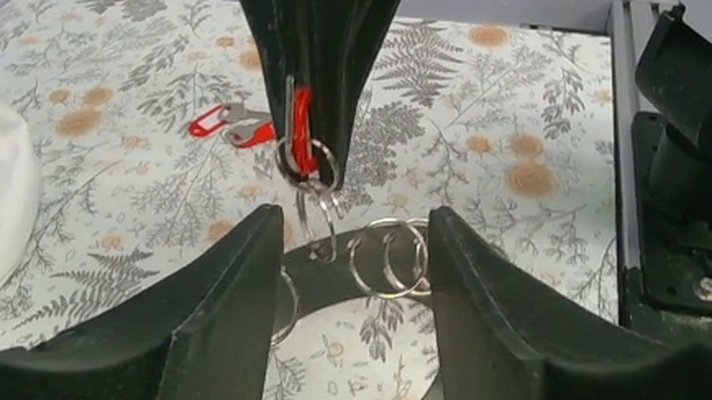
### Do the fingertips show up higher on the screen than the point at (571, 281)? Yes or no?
Yes.

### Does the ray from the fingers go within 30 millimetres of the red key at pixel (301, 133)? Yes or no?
yes

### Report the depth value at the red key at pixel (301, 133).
About 164 millimetres from the camera.

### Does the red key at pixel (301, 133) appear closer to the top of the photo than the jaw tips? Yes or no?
Yes.

